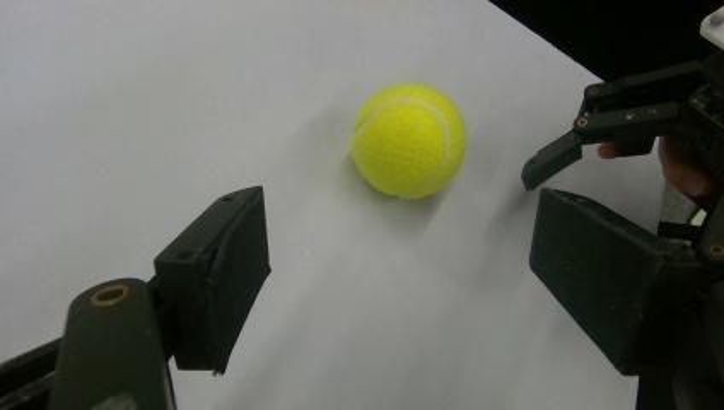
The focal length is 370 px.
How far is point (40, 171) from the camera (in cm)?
18.5
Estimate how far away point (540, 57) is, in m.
0.357
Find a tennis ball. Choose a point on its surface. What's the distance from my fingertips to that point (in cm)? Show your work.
Where the fingertips would meet: pixel (395, 211), depth ≈ 11.2 cm
Tennis ball: pixel (408, 140), depth ≈ 19.2 cm
Ahead = object depth - fingertip depth = 19.2 - 11.2 = 8.0 cm
Right of the fingertips ≈ 1.4 cm
Down from the fingertips ≈ -3.5 cm
Straight-line distance = √(ahead² + right² + down²) = √(8.0² + 1.4² + (-3.5)²) = 8.8 cm
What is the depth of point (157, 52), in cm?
23.3
